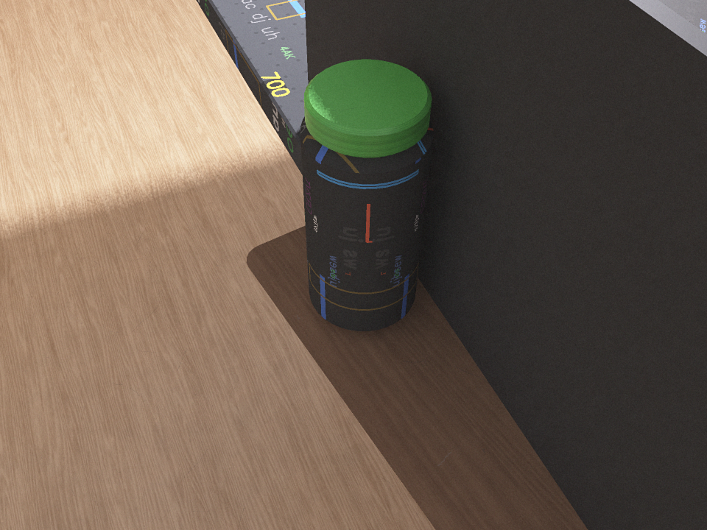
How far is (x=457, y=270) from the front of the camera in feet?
1.234

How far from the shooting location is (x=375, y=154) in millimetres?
310

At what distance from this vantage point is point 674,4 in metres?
0.433

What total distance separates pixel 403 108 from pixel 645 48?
0.119 meters

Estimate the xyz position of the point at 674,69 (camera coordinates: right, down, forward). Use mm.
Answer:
(88, -54, 202)

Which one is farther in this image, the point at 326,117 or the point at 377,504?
the point at 377,504

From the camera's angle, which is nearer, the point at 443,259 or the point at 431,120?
the point at 431,120

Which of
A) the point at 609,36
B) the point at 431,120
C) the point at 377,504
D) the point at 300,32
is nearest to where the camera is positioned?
the point at 609,36

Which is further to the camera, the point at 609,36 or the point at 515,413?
the point at 515,413

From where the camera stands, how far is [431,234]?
0.393 meters

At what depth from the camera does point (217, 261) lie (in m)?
1.638

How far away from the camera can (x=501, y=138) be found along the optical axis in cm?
29.7

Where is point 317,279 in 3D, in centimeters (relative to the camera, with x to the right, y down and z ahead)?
(-1.9, 0.7, 38.4)

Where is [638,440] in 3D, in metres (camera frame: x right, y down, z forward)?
(0.106, 0.065, 0.273)

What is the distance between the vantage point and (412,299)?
40.3cm

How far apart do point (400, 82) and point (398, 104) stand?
16 millimetres

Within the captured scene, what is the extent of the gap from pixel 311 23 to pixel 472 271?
0.679 feet

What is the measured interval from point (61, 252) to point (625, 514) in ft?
5.116

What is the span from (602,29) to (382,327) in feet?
0.694

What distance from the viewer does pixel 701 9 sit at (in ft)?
1.419

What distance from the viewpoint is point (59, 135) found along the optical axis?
1932 mm

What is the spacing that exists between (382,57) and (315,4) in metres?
0.094

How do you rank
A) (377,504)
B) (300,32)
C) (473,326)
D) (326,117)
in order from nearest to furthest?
(326,117), (473,326), (300,32), (377,504)
